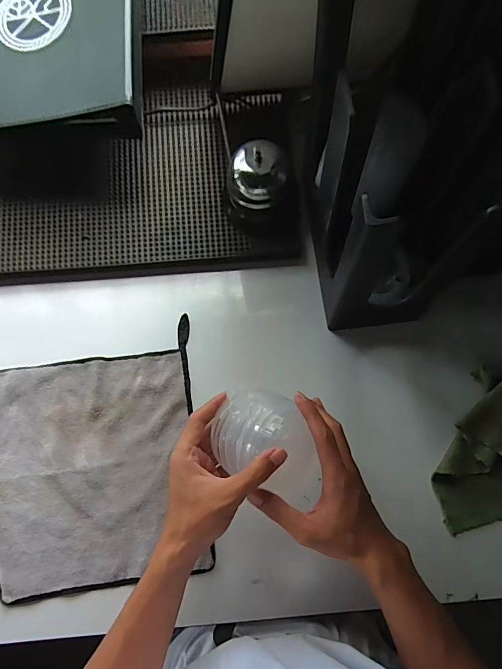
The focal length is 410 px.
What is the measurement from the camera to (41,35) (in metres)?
0.574

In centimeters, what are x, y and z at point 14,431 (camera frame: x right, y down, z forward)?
(-27.1, 11.7, 45.8)

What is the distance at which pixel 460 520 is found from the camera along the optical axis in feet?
1.356

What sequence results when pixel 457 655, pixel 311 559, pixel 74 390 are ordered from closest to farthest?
1. pixel 457 655
2. pixel 311 559
3. pixel 74 390

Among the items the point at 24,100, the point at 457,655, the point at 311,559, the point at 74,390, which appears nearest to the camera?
the point at 457,655

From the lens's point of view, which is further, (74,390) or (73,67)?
(73,67)

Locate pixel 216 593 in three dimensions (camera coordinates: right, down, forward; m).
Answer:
(-0.037, 0.281, 0.385)

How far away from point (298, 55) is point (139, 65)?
0.605 ft

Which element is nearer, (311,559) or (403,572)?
(403,572)

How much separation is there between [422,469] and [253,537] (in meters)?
0.208

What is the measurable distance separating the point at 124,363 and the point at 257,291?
0.189m

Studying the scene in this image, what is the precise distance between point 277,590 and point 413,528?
168 mm

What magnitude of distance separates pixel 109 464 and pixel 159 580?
16.8cm

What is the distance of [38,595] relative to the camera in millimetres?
386

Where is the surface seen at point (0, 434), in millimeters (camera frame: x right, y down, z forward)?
(-288, 122, 459)

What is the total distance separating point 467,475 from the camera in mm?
434

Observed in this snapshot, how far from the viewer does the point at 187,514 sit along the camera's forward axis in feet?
1.062

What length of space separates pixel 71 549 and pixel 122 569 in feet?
0.204

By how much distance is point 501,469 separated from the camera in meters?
0.426

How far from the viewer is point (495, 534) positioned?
40.8cm

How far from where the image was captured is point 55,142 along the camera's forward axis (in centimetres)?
54.0

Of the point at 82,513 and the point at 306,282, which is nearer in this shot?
the point at 82,513

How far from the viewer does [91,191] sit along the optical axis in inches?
22.35
